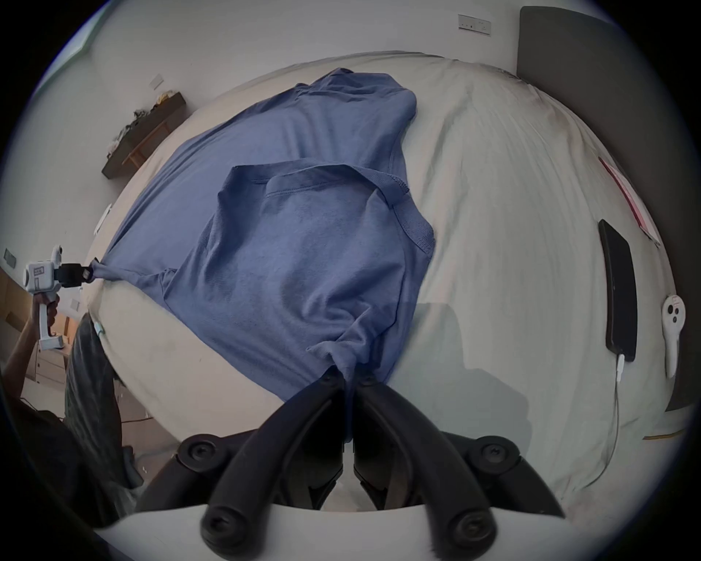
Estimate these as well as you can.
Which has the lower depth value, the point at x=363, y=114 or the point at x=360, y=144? point at x=360, y=144
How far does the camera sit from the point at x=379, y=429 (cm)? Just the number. 7
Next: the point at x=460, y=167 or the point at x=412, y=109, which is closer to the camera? point at x=460, y=167
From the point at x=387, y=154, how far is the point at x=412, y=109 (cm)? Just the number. 13
